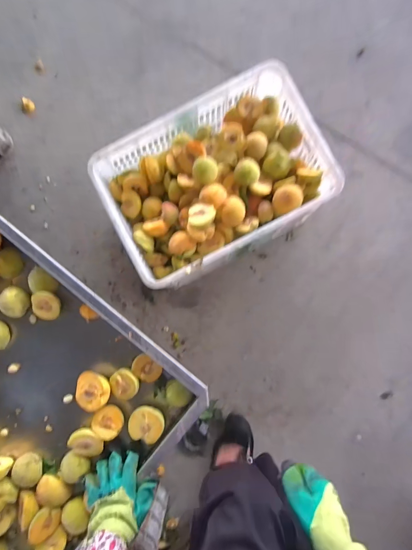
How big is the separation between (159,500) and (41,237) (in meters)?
0.896

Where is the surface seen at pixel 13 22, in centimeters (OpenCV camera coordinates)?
(-61.6, -79.7, 103.9)

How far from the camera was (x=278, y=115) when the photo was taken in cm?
84.7

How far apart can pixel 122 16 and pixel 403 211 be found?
111.9 cm

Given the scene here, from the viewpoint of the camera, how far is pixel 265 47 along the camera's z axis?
109.2 cm

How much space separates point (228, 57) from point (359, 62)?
426 millimetres

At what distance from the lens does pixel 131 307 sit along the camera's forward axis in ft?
3.316

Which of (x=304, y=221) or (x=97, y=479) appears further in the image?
(x=304, y=221)

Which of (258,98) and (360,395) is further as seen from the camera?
(360,395)

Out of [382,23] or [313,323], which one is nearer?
[313,323]

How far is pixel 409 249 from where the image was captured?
39.66 inches

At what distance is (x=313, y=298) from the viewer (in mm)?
998

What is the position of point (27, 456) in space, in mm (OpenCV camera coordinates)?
(-347, 354, 580)

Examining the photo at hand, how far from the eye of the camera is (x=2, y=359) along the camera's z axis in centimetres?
60.3

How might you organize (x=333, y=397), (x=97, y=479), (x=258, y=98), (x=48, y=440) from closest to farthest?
(x=97, y=479)
(x=48, y=440)
(x=258, y=98)
(x=333, y=397)

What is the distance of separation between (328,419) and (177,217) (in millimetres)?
761

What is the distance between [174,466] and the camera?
0.988m

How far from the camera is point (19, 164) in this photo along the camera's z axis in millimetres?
1062

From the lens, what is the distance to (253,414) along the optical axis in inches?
38.80

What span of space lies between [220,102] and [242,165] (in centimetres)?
17.7

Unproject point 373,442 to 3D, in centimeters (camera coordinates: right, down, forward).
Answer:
(52.8, 53.0, 96.7)

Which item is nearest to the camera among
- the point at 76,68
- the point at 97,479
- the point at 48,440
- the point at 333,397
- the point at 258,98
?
the point at 97,479

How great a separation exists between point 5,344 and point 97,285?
0.442 m
